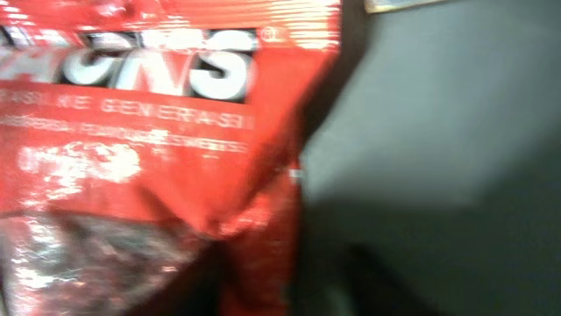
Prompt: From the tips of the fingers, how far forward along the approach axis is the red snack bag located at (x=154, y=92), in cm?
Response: 1.7

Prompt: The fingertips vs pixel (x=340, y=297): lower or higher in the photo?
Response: higher

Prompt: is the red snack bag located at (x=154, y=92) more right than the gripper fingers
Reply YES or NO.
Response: NO

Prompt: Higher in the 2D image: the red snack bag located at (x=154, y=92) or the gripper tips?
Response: the red snack bag located at (x=154, y=92)

